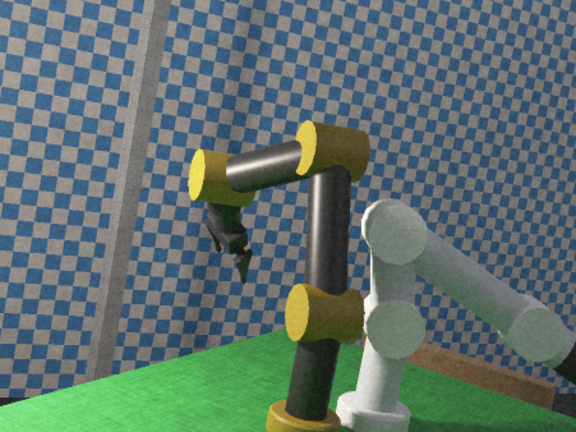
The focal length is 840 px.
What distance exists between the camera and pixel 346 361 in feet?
5.553

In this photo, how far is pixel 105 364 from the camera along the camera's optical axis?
7.399 feet

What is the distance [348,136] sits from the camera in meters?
1.269

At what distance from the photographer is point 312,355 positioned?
1229 millimetres

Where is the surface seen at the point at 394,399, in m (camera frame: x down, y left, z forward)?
(0.292, -0.169, 1.335)

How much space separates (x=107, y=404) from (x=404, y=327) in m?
0.461

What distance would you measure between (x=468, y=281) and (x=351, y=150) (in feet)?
0.938

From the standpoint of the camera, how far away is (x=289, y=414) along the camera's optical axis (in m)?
1.252

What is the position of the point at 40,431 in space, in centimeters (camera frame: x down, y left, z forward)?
(28.6, 32.9, 113.6)

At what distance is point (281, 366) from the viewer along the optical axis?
1.587 m

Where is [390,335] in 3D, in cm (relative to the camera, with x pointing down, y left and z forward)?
(18.5, -15.8, 129.6)

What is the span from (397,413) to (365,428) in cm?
6.4

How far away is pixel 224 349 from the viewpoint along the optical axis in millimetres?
1627

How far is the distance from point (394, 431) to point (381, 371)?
95mm

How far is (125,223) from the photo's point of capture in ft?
7.202

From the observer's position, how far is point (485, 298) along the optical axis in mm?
1339
